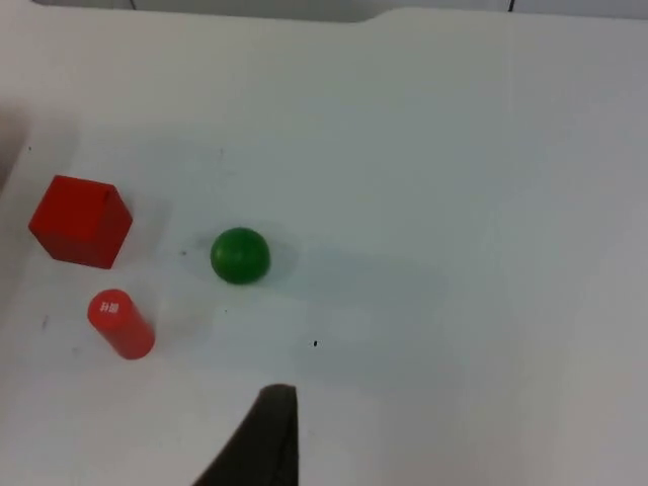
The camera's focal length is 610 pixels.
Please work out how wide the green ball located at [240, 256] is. 4 cm
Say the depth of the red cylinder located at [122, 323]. 40 cm
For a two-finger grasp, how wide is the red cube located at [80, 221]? 7 cm
